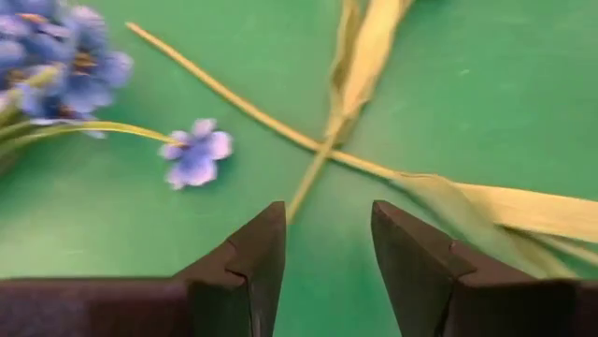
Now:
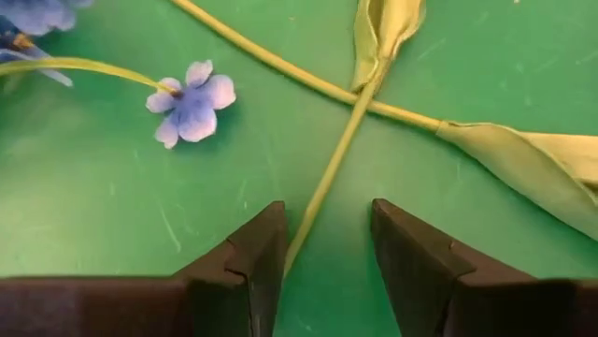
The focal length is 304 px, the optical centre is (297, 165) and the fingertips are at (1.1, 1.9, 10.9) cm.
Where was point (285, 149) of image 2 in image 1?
[269, 191]
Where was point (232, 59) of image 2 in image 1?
[229, 116]
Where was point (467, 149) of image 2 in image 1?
[414, 195]
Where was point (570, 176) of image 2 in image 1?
[490, 220]
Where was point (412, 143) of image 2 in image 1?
[371, 189]
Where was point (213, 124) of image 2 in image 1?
[214, 171]
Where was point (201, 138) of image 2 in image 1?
[203, 182]
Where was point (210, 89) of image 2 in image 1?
[211, 143]
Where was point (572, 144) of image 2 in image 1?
[493, 195]
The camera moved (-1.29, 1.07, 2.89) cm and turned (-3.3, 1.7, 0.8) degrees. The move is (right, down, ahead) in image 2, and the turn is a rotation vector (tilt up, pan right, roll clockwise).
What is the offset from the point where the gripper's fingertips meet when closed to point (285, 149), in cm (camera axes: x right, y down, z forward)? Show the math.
Same point in image 1: (269, 191)
Lens distortion: small
With the camera's turn undone = (269, 191) rotated by (3.3, -1.7, -0.8) degrees = (260, 174)
Disparity in x = 260 - 285 = -25 px
Pixels from centre = 260 - 297 = -37 px
Depth = (focal length * move right - pixels from centre * move ahead) / disparity = (304 * (-1.29) - (-37) * 2.89) / (-25) = (-392.16 - (-106.93)) / (-25) = -285.23 / (-25) = 11.4 cm
Right of the camera = (x - centre x) * depth / focal length = (285 - 297) * 11.4 / 304 = -0.5 cm
Down from the camera = (y - centre y) * depth / focal length = (149 - 165) * 11.4 / 304 = -0.6 cm
From the fingertips = (right, down, depth) - fingertips = (-0.5, -0.6, 11.4) - (1.1, 1.9, 10.9) = (-1.6, -2.5, 0.5) cm
Between the fingers? no
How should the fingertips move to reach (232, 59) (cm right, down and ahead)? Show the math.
Same point in image 1: (229, 116)
Lens distortion: small
With the camera's turn undone = (229, 116) rotated by (3.3, -1.7, -0.8) degrees = (218, 98)
Disparity in y = 98 - 59 = 39 px
Pixels from centre = 98 - 165 = -67 px
Depth = (focal length * move down - pixels from centre * move ahead) / disparity = (304 * 1.07 - (-67) * 2.89) / 39 = (325.28 - (-193.63)) / 39 = 518.91 / 39 = 13.3 cm
Right of the camera = (x - centre x) * depth / focal length = (232 - 297) * 13.3 / 304 = -2.8 cm
Down from the camera = (y - centre y) * depth / focal length = (59 - 165) * 13.3 / 304 = -4.6 cm
From the fingertips = (right, down, depth) - fingertips = (-2.8, -4.6, 13.3) - (1.1, 1.9, 10.9) = (-3.9, -6.5, 2.4) cm
Between the fingers? no
